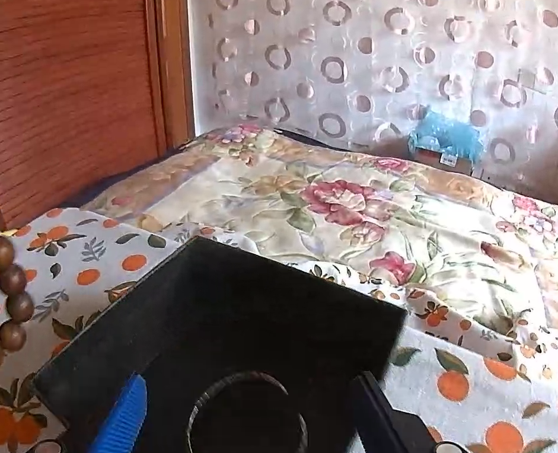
Assess if the surface at (257, 128) is at a larger distance from the camera than the surface at (263, 394). True or false?
true
how about the surface at (546, 312), is it farther than 900 mm from the camera
True or false?
false
how far is the surface at (263, 394) from the surface at (257, 128) in real life
I need it in millimeters.
1314 mm
Along the viewing direction, how far away is the surface at (516, 41) (millimeters)?
1341 mm
Measured from the camera, is the surface at (210, 243) farther than the surface at (525, 91)? True or false?
false
From the surface at (217, 257), how far is the surface at (525, 91) (millimeters)?
1906 mm
Need depth of the surface at (217, 257) from the camera. I need it in millimeters.
203 mm
Q: distance between the surface at (210, 243) and the surface at (516, 41) (millimeters)?
1912 mm
